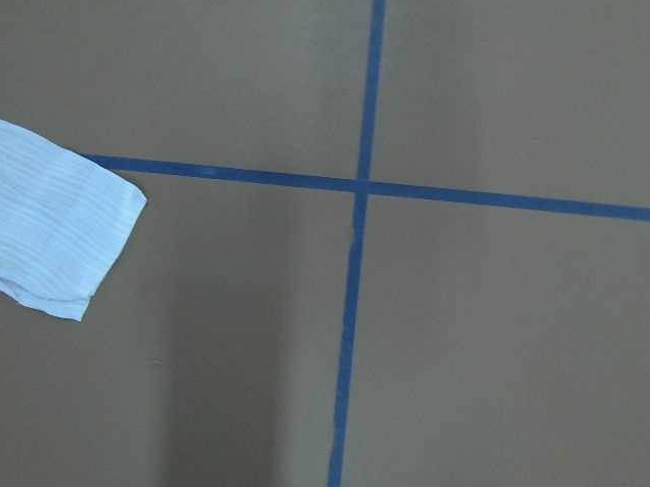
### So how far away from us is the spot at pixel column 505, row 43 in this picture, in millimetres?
Depth: 372 millimetres.

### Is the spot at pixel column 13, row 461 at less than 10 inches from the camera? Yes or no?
no

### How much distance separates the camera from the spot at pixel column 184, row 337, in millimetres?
I'd say 367 millimetres.

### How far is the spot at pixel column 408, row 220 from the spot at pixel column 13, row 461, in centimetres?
It comes to 35.8 centimetres.

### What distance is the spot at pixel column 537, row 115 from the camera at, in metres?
Its depth is about 0.370 metres.

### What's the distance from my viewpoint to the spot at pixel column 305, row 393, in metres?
About 0.364 metres.

